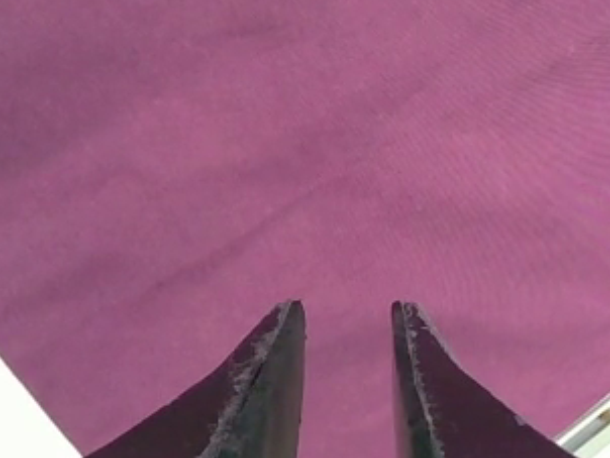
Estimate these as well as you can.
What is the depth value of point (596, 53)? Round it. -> About 11 in from the camera.
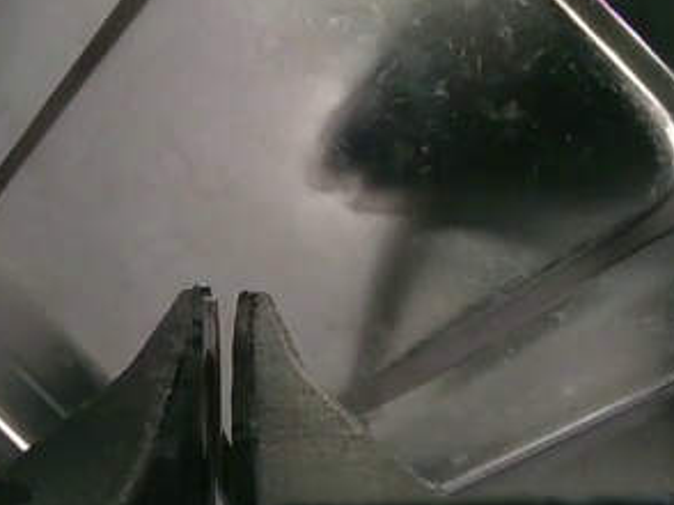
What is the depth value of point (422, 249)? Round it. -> About 7 in from the camera.
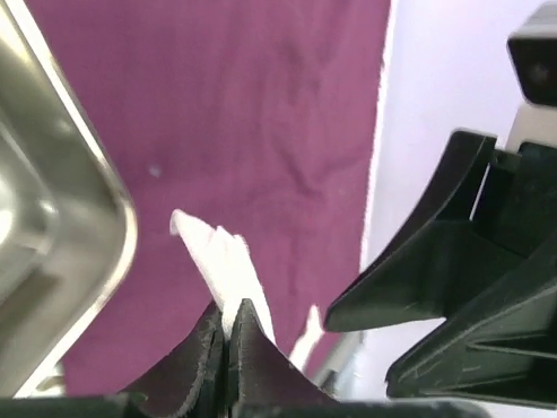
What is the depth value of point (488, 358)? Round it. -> About 7 in from the camera.
